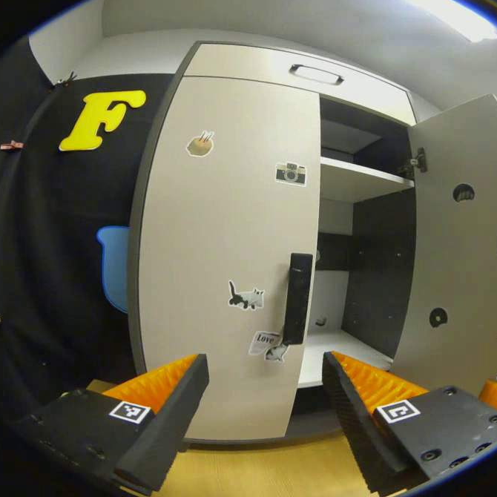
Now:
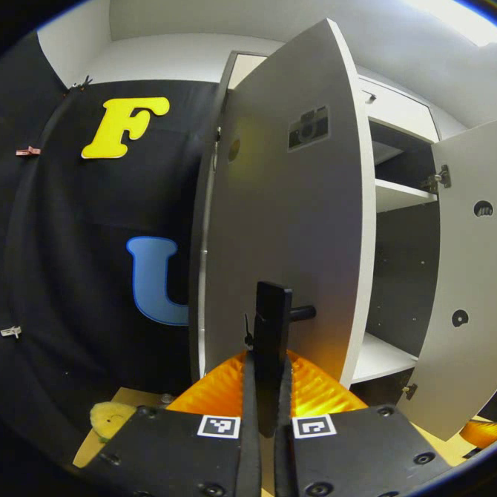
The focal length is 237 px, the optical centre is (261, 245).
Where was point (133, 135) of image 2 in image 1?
[109, 127]
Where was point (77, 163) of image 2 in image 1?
[54, 155]
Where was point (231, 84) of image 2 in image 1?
[186, 72]
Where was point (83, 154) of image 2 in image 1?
[60, 147]
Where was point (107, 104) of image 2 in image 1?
[87, 98]
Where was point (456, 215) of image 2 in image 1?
[434, 201]
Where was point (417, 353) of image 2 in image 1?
[392, 355]
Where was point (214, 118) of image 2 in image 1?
[166, 106]
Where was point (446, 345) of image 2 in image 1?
[423, 347]
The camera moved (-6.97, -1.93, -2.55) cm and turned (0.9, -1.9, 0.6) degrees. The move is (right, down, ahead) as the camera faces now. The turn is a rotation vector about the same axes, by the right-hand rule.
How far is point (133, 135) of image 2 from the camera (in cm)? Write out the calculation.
In image 1: (109, 127)
Lens distortion: too large to triangulate
Depth ≈ 63.7 cm
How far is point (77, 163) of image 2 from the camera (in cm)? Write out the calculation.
In image 1: (54, 155)
Lens distortion: too large to triangulate
Depth ≈ 57.2 cm
